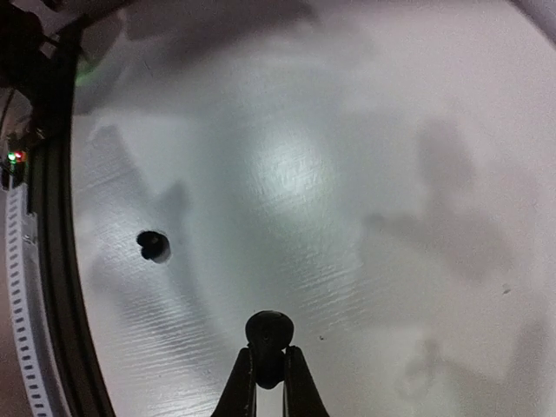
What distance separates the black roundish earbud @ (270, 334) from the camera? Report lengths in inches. 3.6
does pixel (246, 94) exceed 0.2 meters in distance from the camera yep
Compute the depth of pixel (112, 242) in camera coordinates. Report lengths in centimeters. 25.3
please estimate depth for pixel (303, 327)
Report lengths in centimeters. 21.1
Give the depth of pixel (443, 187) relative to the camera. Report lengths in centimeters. 23.0
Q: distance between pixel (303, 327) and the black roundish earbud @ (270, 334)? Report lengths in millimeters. 132
